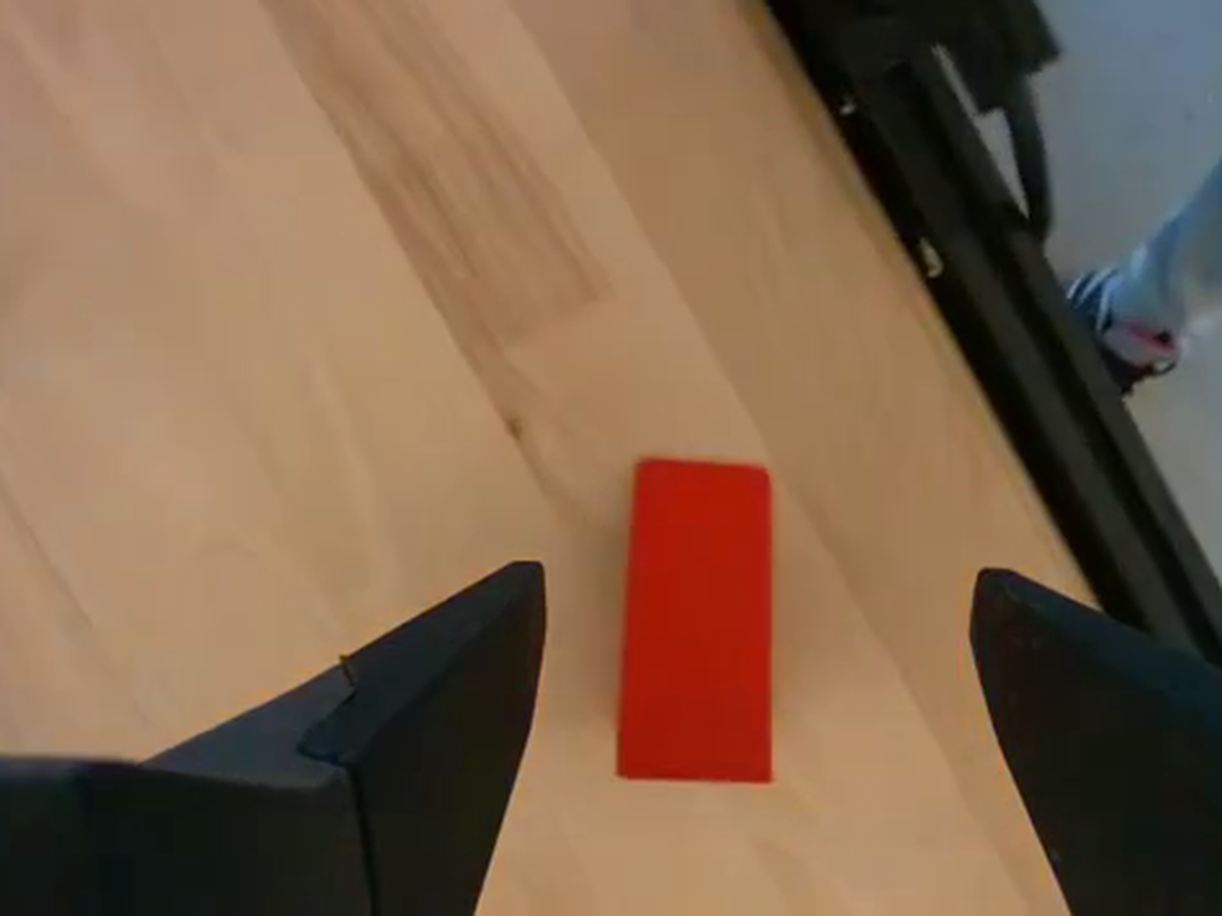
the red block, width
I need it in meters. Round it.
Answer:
0.03 m
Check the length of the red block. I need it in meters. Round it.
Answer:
0.07 m
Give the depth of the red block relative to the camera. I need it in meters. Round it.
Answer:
0.18 m
